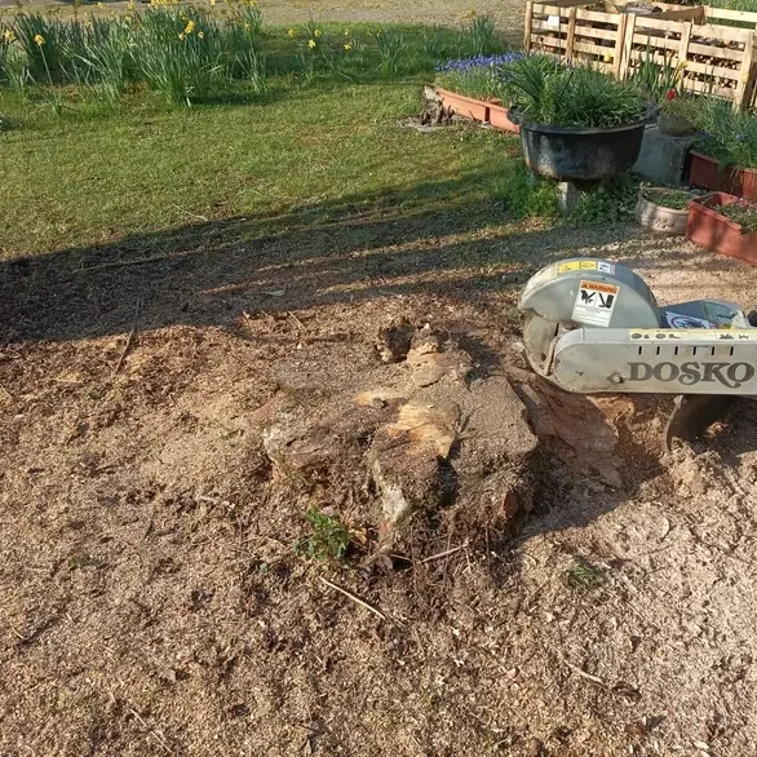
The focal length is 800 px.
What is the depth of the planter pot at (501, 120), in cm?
754.7
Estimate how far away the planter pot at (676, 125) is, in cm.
609.0
